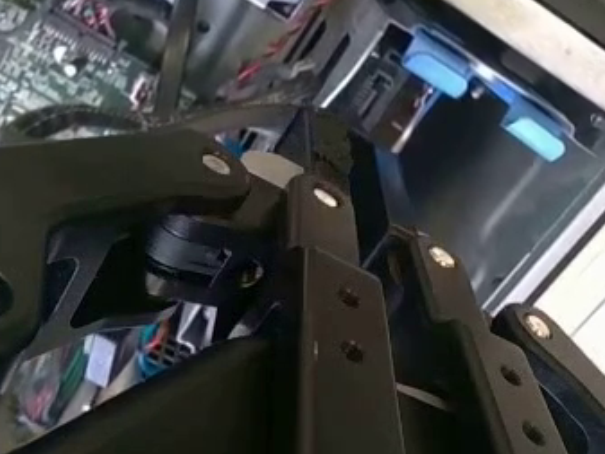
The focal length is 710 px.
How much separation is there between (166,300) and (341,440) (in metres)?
0.05

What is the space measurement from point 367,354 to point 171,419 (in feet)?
0.08

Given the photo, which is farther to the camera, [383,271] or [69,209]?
[383,271]

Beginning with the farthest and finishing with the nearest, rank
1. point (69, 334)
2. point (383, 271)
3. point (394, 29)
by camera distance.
point (394, 29) → point (383, 271) → point (69, 334)

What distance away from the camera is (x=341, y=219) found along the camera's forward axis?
113 millimetres

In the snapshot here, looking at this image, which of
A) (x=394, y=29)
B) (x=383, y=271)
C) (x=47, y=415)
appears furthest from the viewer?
(x=47, y=415)

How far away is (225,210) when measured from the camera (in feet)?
0.35

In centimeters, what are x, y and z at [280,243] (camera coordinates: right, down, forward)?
(-0.3, 0.2, 10.5)

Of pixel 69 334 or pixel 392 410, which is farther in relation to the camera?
pixel 69 334

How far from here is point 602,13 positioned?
153 millimetres

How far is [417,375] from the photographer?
0.343ft

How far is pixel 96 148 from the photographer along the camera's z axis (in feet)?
0.32

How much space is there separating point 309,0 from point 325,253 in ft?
0.47

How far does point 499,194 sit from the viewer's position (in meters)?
0.23

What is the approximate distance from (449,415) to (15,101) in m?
0.28

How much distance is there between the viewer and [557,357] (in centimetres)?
11.0

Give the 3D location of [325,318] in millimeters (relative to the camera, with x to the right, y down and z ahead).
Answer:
(3, 11, 86)

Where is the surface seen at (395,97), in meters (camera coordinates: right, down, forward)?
(0.024, -0.033, 0.182)

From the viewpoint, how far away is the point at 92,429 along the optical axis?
68mm

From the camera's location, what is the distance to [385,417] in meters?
0.08

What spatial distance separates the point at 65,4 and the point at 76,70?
0.03 m

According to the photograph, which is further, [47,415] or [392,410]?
[47,415]

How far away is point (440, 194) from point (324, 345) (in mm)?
190
